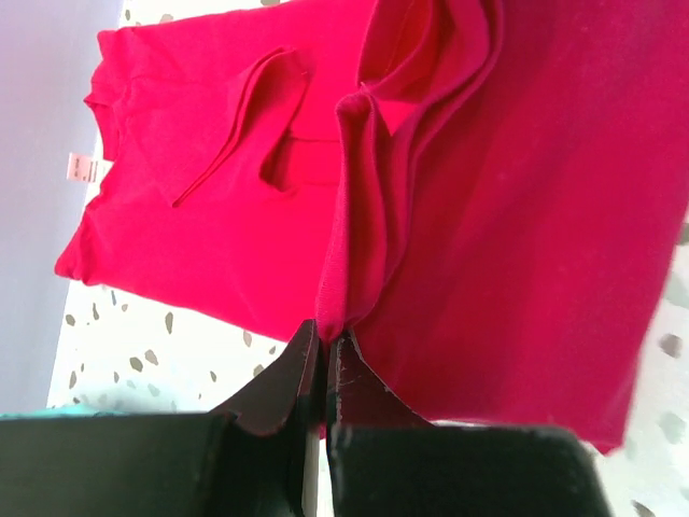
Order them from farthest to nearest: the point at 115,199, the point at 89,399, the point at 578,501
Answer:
the point at 89,399 > the point at 115,199 > the point at 578,501

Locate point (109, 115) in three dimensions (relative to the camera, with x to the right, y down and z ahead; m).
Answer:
(-0.237, -0.143, 0.406)

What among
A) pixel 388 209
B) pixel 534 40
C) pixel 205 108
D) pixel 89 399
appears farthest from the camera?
pixel 89 399

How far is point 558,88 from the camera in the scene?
178mm

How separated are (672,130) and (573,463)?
0.204m

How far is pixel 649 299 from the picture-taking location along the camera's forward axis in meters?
0.184

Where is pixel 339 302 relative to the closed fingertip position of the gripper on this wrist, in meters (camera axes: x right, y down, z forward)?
(0.005, -0.012, -0.018)

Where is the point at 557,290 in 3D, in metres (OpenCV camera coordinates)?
(0.093, 0.013, 0.188)

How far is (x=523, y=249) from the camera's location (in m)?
0.189

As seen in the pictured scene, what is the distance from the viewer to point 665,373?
0.190 meters

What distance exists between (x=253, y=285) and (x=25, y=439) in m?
0.277

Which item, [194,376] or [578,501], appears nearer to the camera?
[578,501]

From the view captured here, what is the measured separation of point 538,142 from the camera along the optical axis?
180mm

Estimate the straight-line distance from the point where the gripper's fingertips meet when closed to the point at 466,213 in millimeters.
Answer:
82

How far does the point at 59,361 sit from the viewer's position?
1.455 feet

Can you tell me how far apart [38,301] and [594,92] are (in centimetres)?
53.5

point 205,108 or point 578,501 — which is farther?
point 205,108

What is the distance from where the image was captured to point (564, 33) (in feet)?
0.574

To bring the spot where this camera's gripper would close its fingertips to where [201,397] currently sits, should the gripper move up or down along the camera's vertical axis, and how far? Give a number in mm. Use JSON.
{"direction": "down", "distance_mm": 85}

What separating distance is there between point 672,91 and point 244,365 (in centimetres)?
29.8

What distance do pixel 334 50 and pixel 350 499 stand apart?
11.55 inches

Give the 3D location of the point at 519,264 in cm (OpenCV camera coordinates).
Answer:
(7.6, 0.1, 18.9)

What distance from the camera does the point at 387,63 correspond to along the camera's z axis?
0.551 feet

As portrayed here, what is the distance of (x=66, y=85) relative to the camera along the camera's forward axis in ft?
1.375

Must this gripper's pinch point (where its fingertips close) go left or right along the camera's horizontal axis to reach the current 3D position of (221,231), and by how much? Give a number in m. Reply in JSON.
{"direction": "left", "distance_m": 0.091}

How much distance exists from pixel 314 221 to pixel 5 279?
358mm

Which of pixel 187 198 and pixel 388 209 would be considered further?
pixel 187 198
